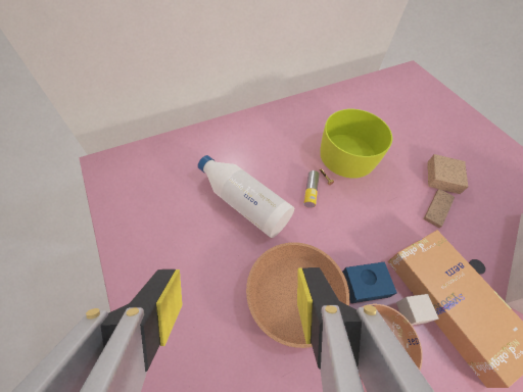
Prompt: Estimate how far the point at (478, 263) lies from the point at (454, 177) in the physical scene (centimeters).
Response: 16.1

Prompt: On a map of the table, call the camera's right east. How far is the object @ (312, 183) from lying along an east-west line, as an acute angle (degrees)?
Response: 78

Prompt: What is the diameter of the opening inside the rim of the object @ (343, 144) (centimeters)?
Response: 11.9

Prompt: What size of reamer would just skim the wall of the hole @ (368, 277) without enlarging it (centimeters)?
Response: 2.4

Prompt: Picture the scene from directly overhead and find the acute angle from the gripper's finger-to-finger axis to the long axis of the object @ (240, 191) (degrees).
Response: 42

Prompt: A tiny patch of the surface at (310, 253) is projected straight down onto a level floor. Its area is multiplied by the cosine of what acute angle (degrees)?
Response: 71

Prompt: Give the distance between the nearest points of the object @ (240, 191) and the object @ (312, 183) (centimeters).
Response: 3.7

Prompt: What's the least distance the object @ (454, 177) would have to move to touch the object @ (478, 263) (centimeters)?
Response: 13.1

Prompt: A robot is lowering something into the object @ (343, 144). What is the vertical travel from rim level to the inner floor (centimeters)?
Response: 6.3

